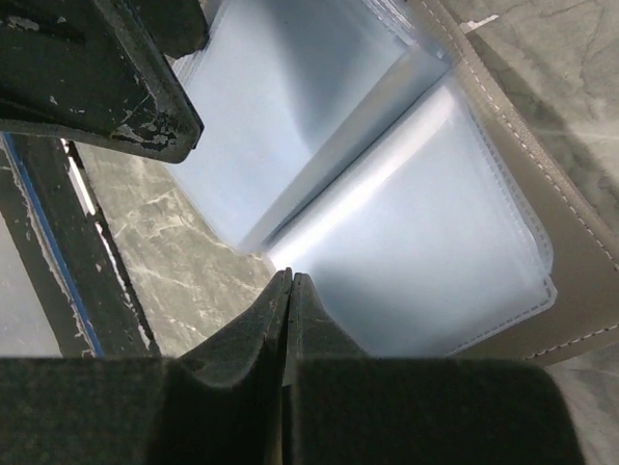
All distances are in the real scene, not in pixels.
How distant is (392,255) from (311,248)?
0.031 m

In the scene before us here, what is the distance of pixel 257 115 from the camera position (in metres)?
0.136

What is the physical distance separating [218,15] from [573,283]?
0.123 m

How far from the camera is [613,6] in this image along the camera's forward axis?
0.099 meters

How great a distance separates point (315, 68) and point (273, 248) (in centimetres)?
6.6

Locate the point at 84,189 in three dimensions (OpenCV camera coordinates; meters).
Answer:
(-0.128, -0.024, 0.255)

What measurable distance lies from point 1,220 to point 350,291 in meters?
0.308

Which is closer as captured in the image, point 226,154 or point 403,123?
point 403,123

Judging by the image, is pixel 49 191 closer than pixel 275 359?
No

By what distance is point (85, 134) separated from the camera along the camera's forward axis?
0.324ft

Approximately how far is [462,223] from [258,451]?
0.244 feet

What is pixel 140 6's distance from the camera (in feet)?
0.419

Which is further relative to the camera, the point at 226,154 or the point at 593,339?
the point at 226,154

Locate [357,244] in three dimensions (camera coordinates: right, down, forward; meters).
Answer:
(0.014, 0.004, 0.134)

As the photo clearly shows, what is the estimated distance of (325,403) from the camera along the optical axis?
1.23 inches

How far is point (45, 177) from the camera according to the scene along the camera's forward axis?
0.905 ft

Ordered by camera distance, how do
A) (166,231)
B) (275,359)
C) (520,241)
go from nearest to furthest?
1. (275,359)
2. (520,241)
3. (166,231)

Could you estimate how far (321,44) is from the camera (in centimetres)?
11.8

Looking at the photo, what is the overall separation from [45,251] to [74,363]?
0.307m

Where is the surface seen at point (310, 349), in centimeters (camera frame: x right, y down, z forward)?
(0.0, 2.1, 8.3)

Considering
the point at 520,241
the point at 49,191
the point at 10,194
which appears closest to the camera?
the point at 520,241

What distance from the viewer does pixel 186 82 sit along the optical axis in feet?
0.487

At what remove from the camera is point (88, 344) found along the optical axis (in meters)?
0.299
